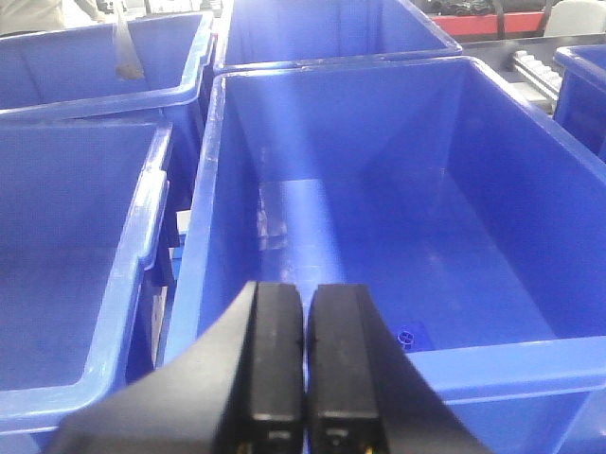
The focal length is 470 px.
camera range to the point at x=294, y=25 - 101.6 cm
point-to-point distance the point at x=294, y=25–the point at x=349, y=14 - 12.0 cm
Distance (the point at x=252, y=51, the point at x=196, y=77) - 52.4 cm
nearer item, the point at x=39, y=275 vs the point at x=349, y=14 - the point at x=39, y=275
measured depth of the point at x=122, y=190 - 54.8 cm
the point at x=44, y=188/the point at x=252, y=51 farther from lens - the point at x=252, y=51
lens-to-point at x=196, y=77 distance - 55.0 cm
